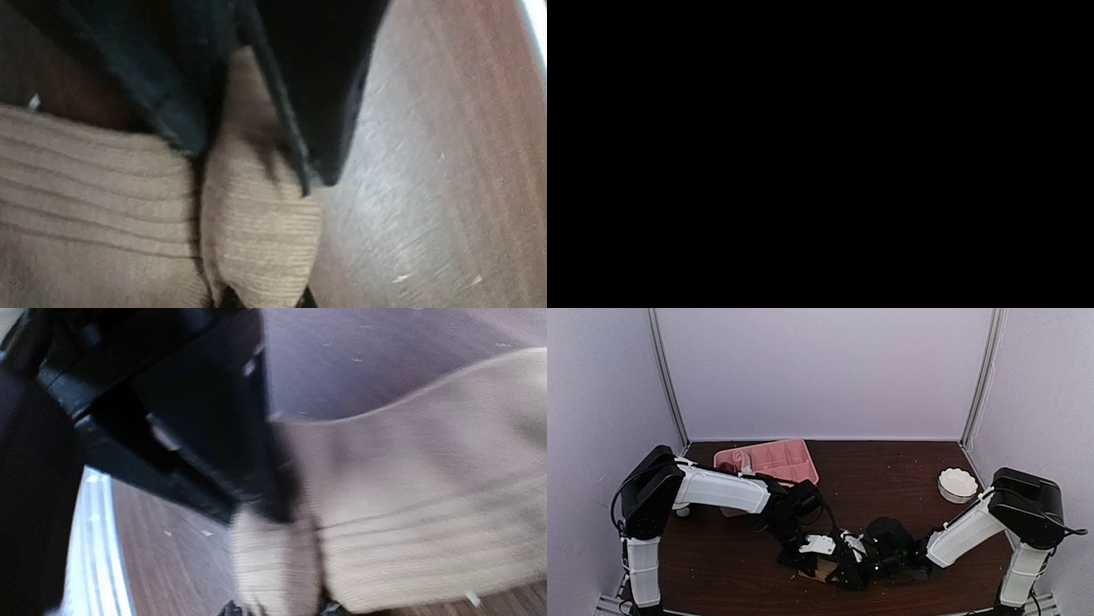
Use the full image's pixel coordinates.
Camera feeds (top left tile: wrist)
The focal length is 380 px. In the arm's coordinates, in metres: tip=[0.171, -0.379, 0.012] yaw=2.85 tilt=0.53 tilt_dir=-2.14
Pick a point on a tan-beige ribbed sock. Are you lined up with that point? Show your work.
Tan-beige ribbed sock: pixel (29, 235)
Going straight down, the gripper lands at: (269, 296)
Offset right in the picture ≈ -0.068 m
Offset up in the picture ≈ 0.014 m
Picture right, in the arm's axes = (cos(yaw), sin(yaw)) = (cos(2.85), sin(2.85)) = (-0.958, 0.287)
Picture up, in the arm's axes = (-sin(yaw), cos(yaw)) = (-0.287, -0.958)
Move = offset right * picture right + offset up * picture up = -0.068 * (-0.958, 0.287) + 0.014 * (-0.287, -0.958) = (0.061, -0.033) m
Target = tip + move = (0.171, -0.379) + (0.061, -0.033) = (0.232, -0.412) m
Distance to move = sqrt(0.061^2 + (-0.033)^2) = 0.069 m
Lined up (within 0.02 m)? 0.069 >= 0.02, so no
